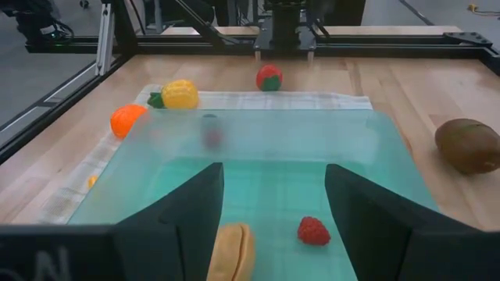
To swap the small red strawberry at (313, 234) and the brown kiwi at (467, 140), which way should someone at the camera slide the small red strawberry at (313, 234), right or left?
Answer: right
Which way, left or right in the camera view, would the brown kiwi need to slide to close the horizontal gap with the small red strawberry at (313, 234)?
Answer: left
